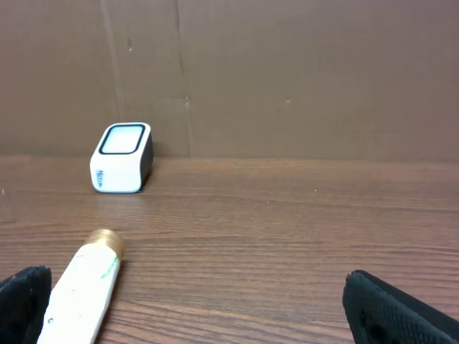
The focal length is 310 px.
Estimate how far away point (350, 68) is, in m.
0.531
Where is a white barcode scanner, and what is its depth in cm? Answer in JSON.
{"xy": [121, 158], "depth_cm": 52.3}
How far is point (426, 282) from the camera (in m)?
0.320
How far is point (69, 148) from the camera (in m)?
0.737
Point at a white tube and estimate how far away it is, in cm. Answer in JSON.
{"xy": [79, 297], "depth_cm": 29.0}
